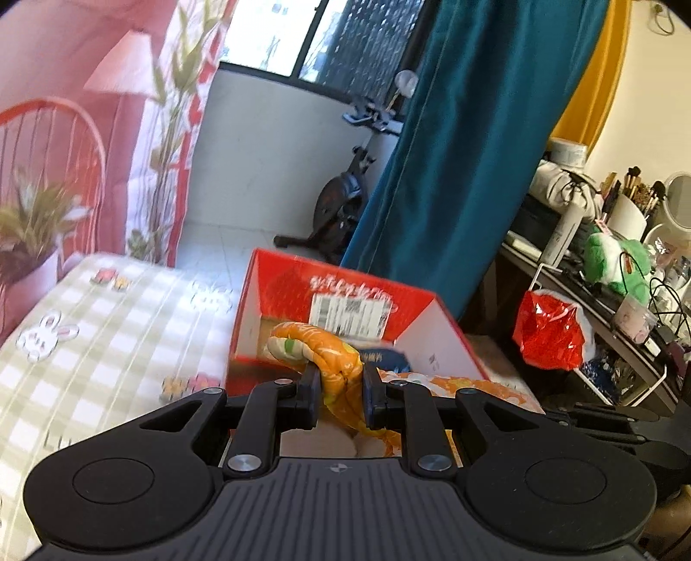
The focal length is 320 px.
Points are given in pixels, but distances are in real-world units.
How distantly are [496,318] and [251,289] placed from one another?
848mm

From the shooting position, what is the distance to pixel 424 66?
1.419ft

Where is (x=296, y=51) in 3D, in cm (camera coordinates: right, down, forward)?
(-27.8, -153.0, 163.1)

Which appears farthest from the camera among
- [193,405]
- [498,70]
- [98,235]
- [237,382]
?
[98,235]

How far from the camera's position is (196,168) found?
1735 mm

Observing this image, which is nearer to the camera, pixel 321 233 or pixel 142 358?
pixel 142 358

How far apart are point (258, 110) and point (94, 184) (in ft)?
5.019

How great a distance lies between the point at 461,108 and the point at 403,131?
4.73 inches

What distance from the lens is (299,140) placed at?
6.147 feet

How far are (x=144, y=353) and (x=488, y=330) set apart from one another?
37.76 inches

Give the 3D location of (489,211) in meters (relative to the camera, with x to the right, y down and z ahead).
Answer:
(0.278, -0.149, 0.544)

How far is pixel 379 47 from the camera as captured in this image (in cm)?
183.9

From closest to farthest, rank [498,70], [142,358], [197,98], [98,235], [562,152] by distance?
[142,358]
[498,70]
[98,235]
[562,152]
[197,98]

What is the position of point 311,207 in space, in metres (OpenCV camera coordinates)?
(-0.194, -0.574, 2.153)

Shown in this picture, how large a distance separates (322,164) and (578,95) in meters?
1.620

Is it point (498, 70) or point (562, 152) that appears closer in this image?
point (498, 70)

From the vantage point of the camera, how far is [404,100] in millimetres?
1933

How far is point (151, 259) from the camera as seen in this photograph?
82.6 cm

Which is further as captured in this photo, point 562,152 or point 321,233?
point 321,233

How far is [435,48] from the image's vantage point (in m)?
0.417

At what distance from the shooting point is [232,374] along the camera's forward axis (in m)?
0.271

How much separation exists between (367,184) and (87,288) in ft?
4.992

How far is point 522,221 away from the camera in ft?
2.265
